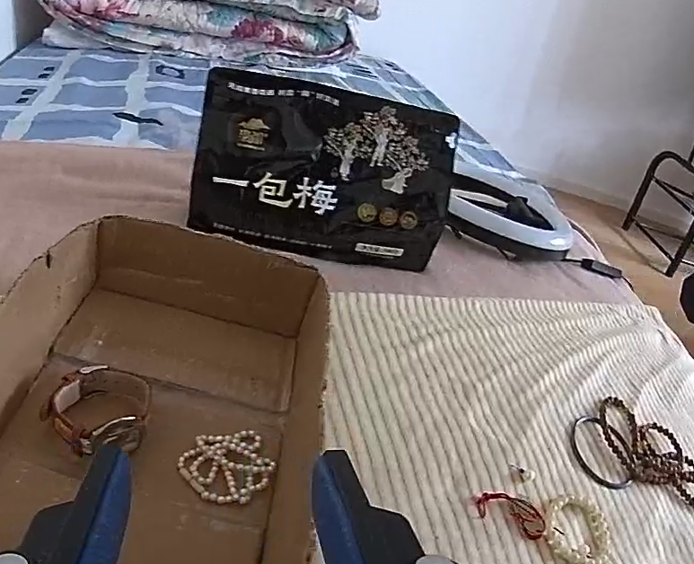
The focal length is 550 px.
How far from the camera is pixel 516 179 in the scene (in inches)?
37.84

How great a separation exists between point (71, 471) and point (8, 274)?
194mm

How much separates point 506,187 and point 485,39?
1190mm

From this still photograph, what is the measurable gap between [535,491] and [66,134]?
2.105ft

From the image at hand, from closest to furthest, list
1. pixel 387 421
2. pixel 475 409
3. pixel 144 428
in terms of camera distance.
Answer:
1. pixel 144 428
2. pixel 387 421
3. pixel 475 409

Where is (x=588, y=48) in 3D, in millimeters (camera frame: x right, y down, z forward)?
(952, -870, 1822)

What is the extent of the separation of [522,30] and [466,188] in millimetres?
1289

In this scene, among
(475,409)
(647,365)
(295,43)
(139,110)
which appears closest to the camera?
(475,409)

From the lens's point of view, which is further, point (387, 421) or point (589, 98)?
point (589, 98)

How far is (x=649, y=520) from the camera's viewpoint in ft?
1.16

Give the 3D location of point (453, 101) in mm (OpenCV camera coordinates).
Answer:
(393, -622, 1850)

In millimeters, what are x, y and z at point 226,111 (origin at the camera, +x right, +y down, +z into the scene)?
(-98, -147, 452)

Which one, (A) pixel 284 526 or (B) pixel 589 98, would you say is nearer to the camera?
(A) pixel 284 526

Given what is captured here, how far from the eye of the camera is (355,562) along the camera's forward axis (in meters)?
0.08

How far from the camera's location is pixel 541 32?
5.772 ft

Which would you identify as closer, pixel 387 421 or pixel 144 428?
pixel 144 428

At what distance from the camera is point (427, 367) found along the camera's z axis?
1.369 ft

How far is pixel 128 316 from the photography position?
35.7 centimetres

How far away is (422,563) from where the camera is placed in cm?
7.5

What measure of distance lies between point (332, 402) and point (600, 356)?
0.30 meters

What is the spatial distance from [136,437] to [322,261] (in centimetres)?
27.6

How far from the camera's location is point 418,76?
5.805ft

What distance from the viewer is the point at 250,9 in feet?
3.62
